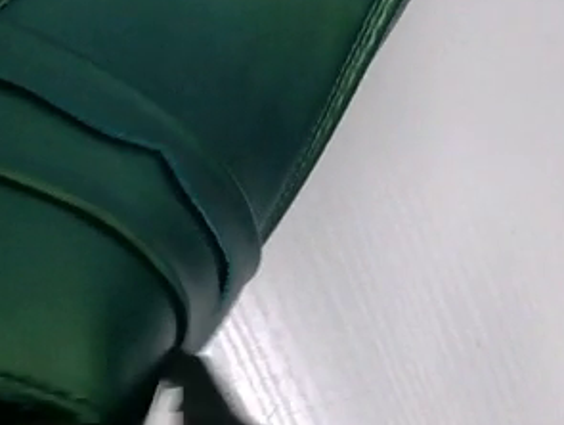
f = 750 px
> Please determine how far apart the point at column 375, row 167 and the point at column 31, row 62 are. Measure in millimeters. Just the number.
132
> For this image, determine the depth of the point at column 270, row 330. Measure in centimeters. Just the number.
23
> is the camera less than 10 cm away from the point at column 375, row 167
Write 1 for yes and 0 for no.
0
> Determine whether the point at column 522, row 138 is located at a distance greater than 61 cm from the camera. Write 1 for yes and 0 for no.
0
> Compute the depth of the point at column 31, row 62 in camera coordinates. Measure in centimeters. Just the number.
12
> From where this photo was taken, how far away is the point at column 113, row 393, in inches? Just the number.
5
